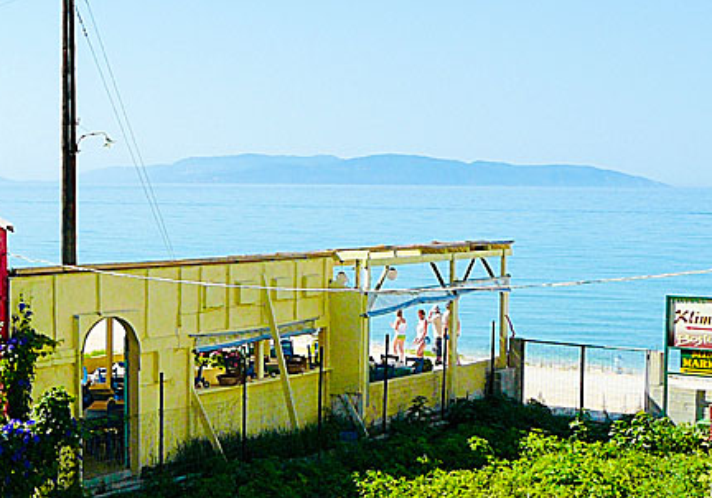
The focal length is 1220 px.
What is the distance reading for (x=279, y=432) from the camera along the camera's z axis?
2026 centimetres

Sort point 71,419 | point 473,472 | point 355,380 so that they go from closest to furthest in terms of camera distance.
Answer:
point 71,419
point 473,472
point 355,380

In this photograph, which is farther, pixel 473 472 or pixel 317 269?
pixel 317 269

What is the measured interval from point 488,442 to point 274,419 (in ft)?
11.6

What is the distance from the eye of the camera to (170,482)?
673 inches

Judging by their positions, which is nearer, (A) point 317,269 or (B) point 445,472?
(B) point 445,472

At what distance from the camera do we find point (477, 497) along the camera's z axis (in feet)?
53.1

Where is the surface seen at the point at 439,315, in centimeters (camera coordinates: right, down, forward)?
(160, 130, 2384)

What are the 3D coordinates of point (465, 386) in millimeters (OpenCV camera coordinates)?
(2154, 2726, 24275)

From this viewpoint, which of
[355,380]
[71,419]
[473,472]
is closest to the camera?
[71,419]

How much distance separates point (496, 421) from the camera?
22.1 meters

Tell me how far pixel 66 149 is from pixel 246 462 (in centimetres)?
557

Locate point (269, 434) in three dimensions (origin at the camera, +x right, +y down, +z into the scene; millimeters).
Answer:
(-1428, 3067, 20012)

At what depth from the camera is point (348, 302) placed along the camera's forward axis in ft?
71.1

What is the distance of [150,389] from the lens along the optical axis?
17851mm

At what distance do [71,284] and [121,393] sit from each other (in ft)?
8.96

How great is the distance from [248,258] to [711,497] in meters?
8.51

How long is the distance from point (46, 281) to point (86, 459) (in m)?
2.87

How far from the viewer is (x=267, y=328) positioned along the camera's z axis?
20.1m

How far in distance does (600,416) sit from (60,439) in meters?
12.1

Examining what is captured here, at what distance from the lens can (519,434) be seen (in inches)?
811

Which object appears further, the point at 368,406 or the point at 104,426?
the point at 368,406

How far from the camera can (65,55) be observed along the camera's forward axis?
1833 centimetres
